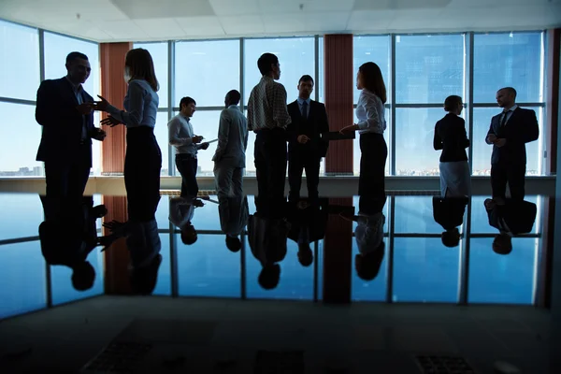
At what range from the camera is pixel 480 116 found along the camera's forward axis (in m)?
10.4

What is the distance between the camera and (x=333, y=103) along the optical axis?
10.2 meters

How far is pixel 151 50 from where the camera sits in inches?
429

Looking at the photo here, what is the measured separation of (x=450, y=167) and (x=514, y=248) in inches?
140

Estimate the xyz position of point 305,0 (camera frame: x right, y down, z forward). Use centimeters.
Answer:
(51, -384, 793)

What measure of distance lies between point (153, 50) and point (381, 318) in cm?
1175

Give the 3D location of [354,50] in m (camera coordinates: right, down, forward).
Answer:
(1.99, -3.66, 10.30)

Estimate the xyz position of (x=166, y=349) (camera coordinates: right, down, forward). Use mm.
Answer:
(-117, 166, 396)

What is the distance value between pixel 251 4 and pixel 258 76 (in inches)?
104

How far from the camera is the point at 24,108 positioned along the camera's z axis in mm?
9656

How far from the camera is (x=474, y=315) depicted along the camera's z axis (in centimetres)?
50

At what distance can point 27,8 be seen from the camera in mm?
8398

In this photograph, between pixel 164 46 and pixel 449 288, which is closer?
pixel 449 288

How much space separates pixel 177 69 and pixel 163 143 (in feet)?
7.01

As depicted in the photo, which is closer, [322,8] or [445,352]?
[445,352]

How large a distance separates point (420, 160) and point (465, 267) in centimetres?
1044

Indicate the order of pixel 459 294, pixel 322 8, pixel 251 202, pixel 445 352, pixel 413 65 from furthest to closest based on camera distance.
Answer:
pixel 413 65 → pixel 322 8 → pixel 251 202 → pixel 459 294 → pixel 445 352

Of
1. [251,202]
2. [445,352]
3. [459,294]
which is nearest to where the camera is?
[445,352]

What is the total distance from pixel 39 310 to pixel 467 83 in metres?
11.4

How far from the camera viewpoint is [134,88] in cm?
277

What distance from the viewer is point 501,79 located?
1030 centimetres

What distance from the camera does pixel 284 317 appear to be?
491 mm
